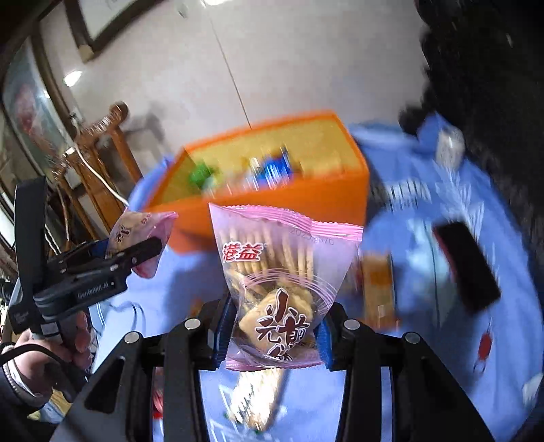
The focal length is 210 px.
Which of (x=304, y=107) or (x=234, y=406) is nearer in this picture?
(x=234, y=406)

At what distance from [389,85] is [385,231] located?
0.37 metres

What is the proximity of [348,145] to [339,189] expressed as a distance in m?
0.10

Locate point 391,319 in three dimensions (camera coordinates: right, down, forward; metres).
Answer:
(0.136, 0.101, 0.198)

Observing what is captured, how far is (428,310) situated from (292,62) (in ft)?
1.74

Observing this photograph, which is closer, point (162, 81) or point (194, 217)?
point (194, 217)

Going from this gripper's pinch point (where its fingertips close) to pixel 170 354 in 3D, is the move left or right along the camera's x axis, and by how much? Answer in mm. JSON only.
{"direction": "left", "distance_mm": 36}

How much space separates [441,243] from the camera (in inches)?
9.38

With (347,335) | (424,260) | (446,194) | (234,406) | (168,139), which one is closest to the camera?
(347,335)

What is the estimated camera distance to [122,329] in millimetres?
289

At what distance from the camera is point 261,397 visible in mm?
176

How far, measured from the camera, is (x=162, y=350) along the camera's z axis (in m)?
0.06

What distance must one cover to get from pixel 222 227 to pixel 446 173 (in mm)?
449

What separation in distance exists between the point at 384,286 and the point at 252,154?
1.196 feet

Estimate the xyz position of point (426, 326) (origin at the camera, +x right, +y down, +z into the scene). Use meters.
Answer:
(0.184, 0.114, 0.183)

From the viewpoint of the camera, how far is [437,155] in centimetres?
32.4

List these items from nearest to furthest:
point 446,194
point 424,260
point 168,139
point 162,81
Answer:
point 424,260, point 446,194, point 162,81, point 168,139

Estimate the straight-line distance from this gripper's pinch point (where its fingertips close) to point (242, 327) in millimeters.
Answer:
42

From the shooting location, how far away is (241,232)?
0.326 feet

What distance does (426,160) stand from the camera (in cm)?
33.0

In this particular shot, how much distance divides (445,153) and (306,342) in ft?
1.45

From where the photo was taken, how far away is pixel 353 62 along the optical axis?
0.33 m

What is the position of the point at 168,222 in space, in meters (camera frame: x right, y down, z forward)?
(-0.103, -0.008, 0.188)

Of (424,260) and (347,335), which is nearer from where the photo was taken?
(347,335)

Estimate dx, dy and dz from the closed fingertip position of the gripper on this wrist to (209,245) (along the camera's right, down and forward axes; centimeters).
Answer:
(-10.8, -1.2, 20.9)

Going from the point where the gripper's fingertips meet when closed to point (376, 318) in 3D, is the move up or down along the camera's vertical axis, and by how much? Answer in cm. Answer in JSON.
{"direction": "down", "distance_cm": 6.1}

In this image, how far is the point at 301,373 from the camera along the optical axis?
20.0 centimetres
